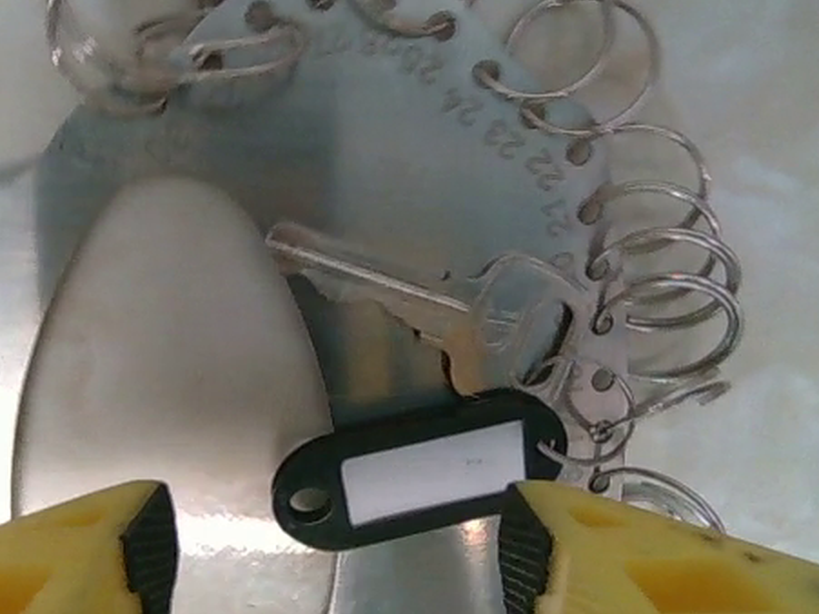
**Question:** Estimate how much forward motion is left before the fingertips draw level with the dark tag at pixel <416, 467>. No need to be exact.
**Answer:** 0.02 m forward.

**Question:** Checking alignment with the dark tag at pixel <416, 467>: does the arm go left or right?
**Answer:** Right, as far as I can tell.

